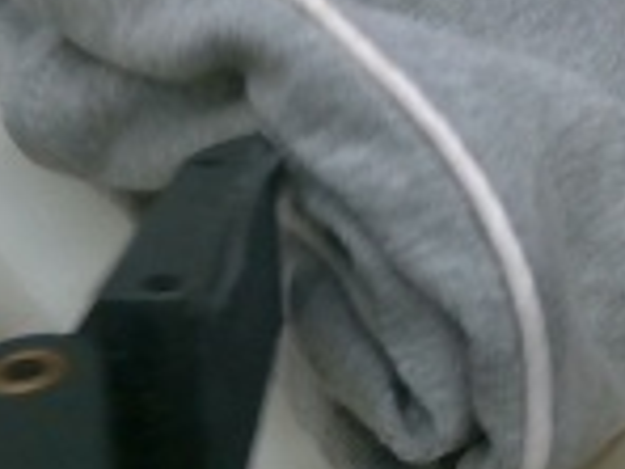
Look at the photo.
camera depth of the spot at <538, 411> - 0.097 metres
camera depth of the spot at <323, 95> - 0.099 metres
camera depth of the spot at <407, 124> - 0.097 metres
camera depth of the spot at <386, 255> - 0.097 metres
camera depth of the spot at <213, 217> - 0.085 metres
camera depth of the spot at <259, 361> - 0.087 metres
